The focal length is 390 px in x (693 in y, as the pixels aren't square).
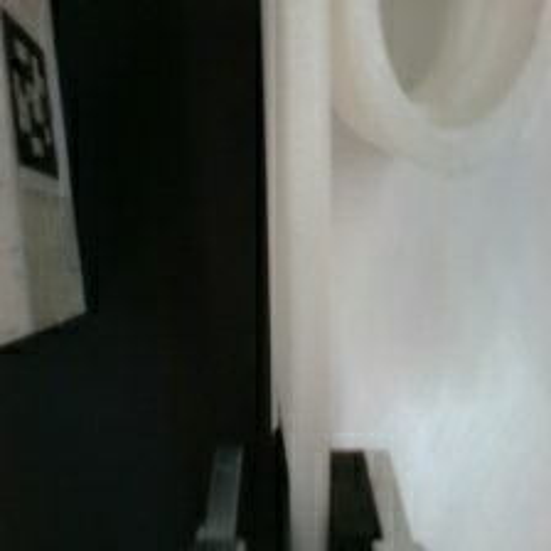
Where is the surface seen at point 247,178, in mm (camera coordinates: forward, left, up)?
(117, 10, 16)

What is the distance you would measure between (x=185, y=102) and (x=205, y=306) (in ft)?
0.113

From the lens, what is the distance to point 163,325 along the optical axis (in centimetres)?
11.5

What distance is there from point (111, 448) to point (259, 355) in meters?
0.045

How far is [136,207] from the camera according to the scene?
0.373 feet

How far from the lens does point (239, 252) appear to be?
0.383ft

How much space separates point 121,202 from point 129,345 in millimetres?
24

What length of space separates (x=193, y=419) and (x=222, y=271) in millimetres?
26

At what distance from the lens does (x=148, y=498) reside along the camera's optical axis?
0.115 meters

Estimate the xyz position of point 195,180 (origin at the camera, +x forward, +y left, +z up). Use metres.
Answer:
(0.115, 0.025, 0.015)

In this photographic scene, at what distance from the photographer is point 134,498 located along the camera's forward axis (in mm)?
114

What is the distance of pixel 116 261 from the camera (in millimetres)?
114

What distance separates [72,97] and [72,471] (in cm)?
6.1

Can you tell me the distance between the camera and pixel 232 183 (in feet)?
0.382

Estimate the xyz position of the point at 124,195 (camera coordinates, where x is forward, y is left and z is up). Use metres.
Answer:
(0.114, 0.045, 0.012)

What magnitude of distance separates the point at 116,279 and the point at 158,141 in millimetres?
26

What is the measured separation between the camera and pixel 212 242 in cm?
11.6

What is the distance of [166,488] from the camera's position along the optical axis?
0.378ft
